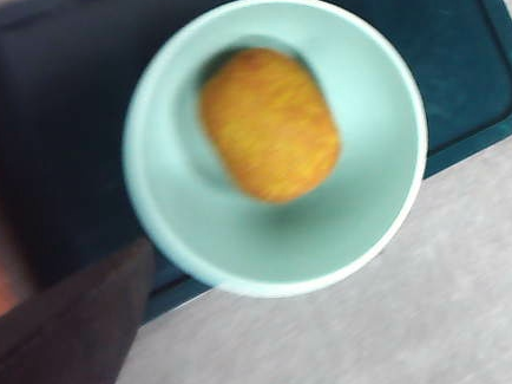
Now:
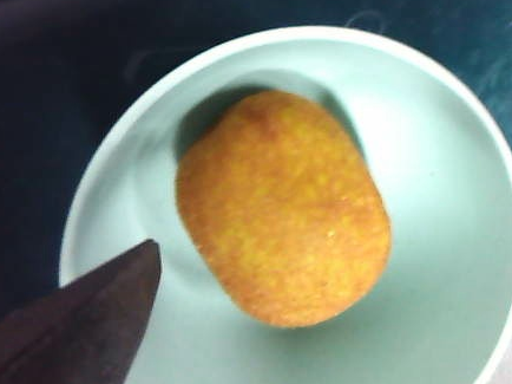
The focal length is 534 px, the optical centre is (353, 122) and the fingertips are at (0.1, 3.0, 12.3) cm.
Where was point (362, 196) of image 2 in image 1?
[318, 107]
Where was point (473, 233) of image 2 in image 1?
[393, 144]
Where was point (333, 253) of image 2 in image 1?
[298, 142]
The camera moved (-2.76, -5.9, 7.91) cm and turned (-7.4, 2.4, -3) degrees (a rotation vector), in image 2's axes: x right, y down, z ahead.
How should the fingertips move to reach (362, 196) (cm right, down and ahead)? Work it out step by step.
In image 1: (318, 107)
Lens distortion: small
Corrected for the turn = (318, 107) rotated by (7.4, -2.4, 3) degrees = (298, 35)
Shift in y = 35 − 196 = -161 px
Pixels from centre = 35 − 122 = -87 px
Depth = (focal length × move down − pixels from centre × move ahead) ÷ shift = (534 × (-5.9) − (-87) × 7.91) ÷ (-161) = (-3150.6 − (-688.17)) ÷ (-161) = -2462.43 ÷ (-161) = 15.3 cm
Right of the camera = (x − centre x) × depth ÷ focal length = (362 − 353) × 15.3 ÷ 534 = 0.3 cm
Down from the camera = (y − centre y) × depth ÷ focal length = (196 − 122) × 15.3 ÷ 534 = 2.1 cm
Offset = (right, down, depth) − fingertips = (0.3, 2.1, 15.3) − (0.1, 3.0, 12.3) = (0.2, -0.9, 3.0) cm
Would closing now pinch that exact spot? no
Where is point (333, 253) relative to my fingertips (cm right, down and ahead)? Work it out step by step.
In image 1: (298, 142)
Lens distortion: small
Corrected for the turn = (298, 142) rotated by (7.4, -2.4, 3) degrees = (276, 69)
Shift in y = 69 − 253 = -184 px
Pixels from centre = 69 − 122 = -53 px
Depth = (focal length × move down − pixels from centre × move ahead) ÷ shift = (534 × (-5.9) − (-53) × 7.91) ÷ (-184) = (-3150.6 − (-419.23)) ÷ (-184) = -2731.37 ÷ (-184) = 14.8 cm
Right of the camera = (x − centre x) × depth ÷ focal length = (333 − 353) × 14.8 ÷ 534 = -0.6 cm
Down from the camera = (y − centre y) × depth ÷ focal length = (253 − 122) × 14.8 ÷ 534 = 3.6 cm
Offset = (right, down, depth) − fingertips = (-0.6, 3.6, 14.8) − (0.1, 3.0, 12.3) = (-0.7, 0.6, 2.5) cm
Would closing now pinch that exact spot? no
